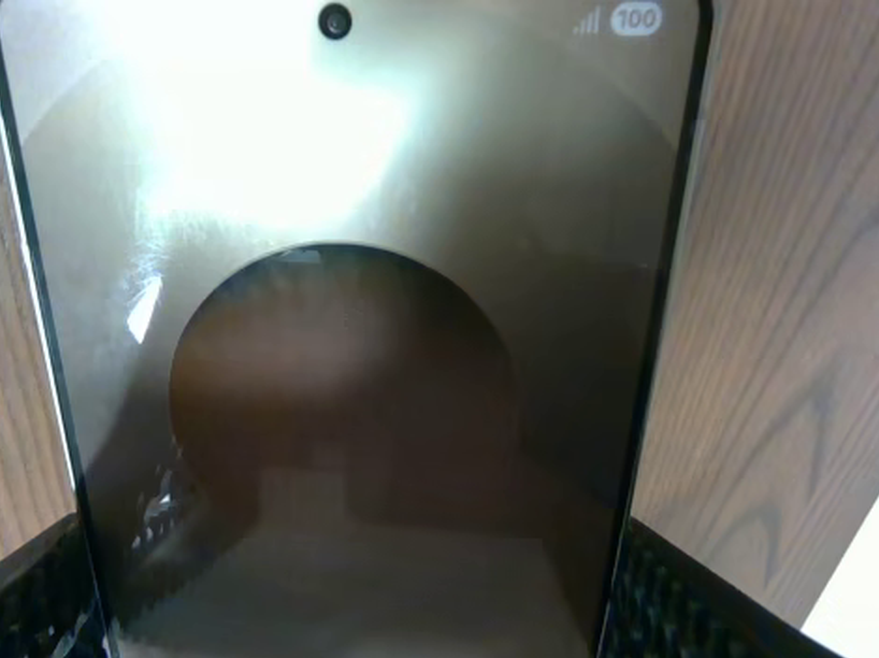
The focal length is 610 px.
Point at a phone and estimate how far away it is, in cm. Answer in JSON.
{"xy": [348, 187], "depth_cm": 7.2}
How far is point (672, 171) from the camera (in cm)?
7.1
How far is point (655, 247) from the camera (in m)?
0.074
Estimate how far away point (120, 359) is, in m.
0.080
